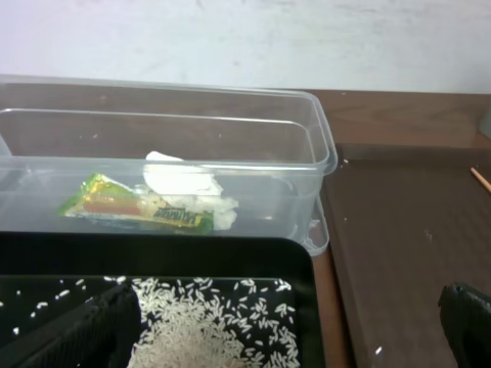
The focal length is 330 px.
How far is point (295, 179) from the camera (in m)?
0.247
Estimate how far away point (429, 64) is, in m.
0.602
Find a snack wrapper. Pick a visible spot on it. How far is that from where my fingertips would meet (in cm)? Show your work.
Where the fingertips would meet: pixel (285, 302), depth: about 9.5 cm
Snack wrapper: pixel (107, 203), depth: about 25.0 cm
Forward = object depth - fingertip depth = 25.0 - 9.5 = 15.5 cm
Right of the fingertips: about -13.6 cm
Down from the fingertips: about -1.9 cm
Total distance = sqrt(forward^2 + right^2 + down^2) = sqrt(15.5^2 + (-13.6)^2 + (-1.9)^2) = 20.7 cm
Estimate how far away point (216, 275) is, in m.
0.268
